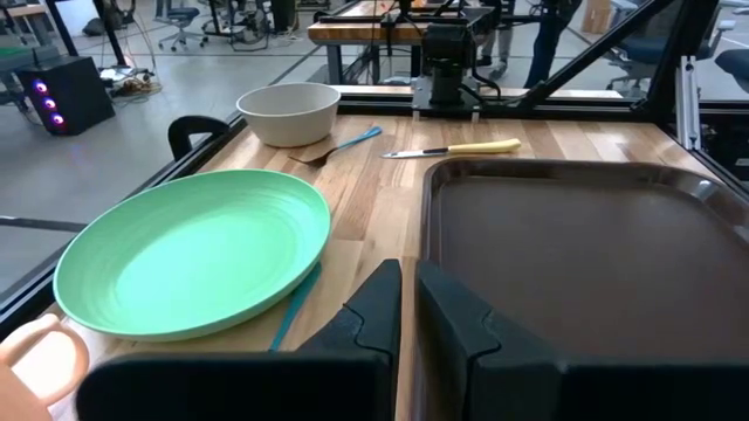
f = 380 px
(1) How would the fingertips need to move, in cm along the camera axes x forward, y left, z up, to reach the orange mug? Give x, y, z.
Solution: (12.2, 22.6, -9.5)
